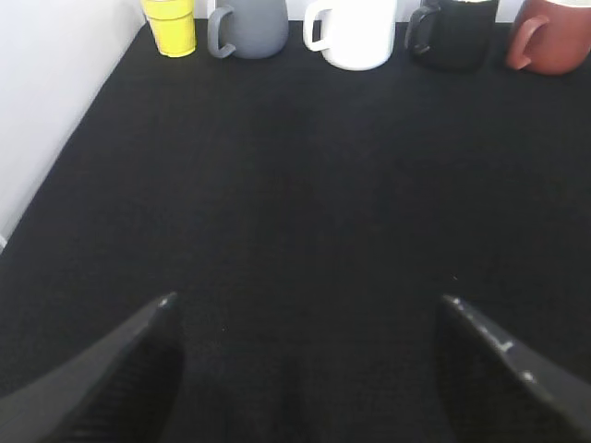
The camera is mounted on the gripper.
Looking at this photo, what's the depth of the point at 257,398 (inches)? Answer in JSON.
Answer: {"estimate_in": 11.1}
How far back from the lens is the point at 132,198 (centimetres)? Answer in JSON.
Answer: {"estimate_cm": 40.3}
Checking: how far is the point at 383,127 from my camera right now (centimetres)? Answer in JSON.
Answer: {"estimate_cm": 46.4}
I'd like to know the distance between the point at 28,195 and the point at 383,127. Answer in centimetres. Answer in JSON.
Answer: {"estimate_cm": 35.2}
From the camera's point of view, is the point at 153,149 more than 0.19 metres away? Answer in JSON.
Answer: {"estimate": true}
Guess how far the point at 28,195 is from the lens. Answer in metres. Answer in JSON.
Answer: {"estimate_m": 0.436}
